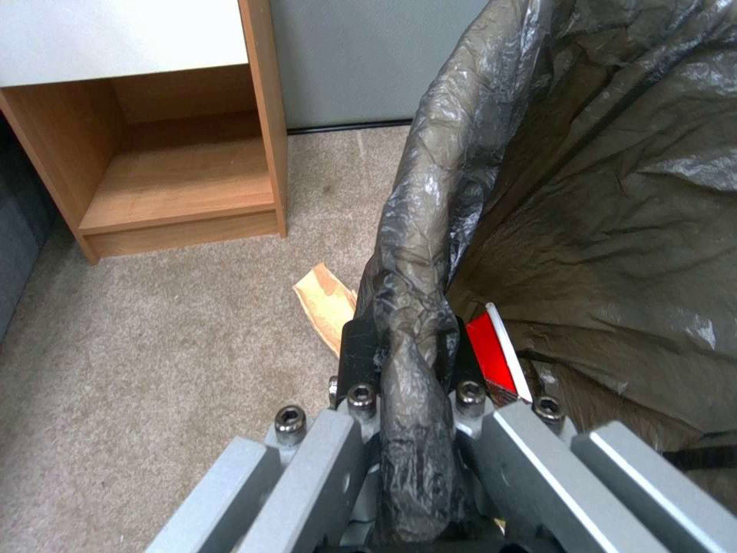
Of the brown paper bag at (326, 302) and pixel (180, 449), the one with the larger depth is the brown paper bag at (326, 302).
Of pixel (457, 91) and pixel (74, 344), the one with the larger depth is pixel (74, 344).
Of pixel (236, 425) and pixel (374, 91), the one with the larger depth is pixel (374, 91).
